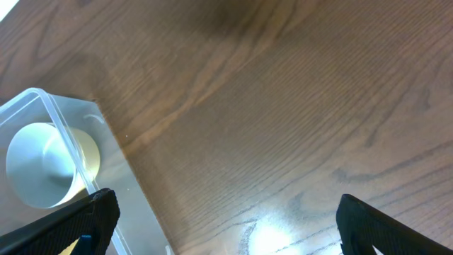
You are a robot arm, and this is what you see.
Query: Looking down the gripper's axis, how far ahead of the tips is the container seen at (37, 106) in centimeters?
Result: Roughly 21.1cm.
Query: Work out how far left or right the container is from the claw. Report lengths in centimeters.
Result: 24.9cm left or so.
